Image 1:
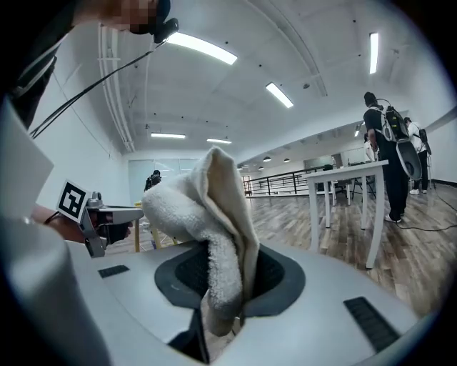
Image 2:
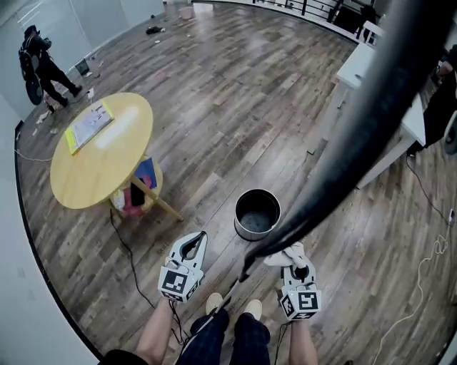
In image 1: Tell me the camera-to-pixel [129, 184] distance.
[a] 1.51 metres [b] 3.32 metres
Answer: [b]
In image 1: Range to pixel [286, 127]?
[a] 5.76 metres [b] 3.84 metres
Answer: [b]
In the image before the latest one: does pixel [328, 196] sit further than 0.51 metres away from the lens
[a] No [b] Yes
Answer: [b]
